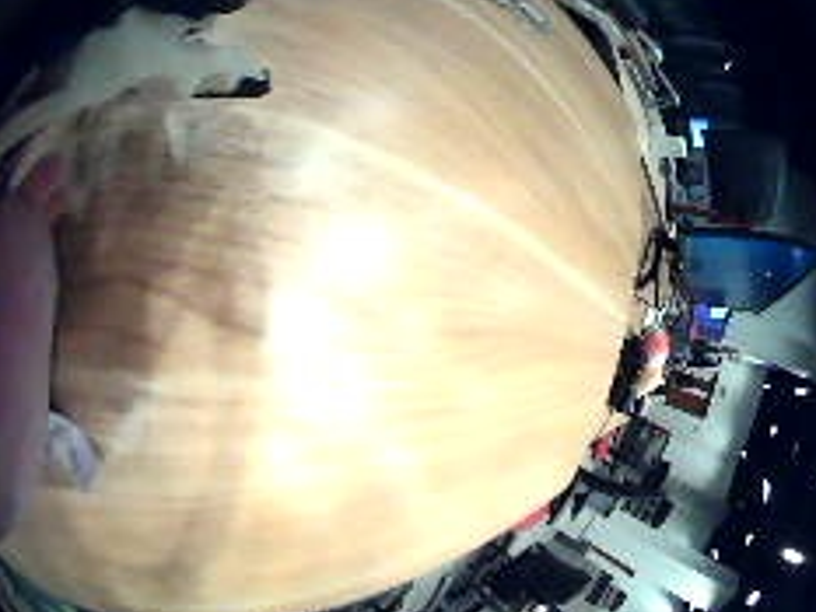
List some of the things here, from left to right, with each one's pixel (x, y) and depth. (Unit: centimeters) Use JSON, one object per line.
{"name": "red object", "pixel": [541, 515], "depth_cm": 112.2}
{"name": "red object", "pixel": [604, 445], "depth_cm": 174.4}

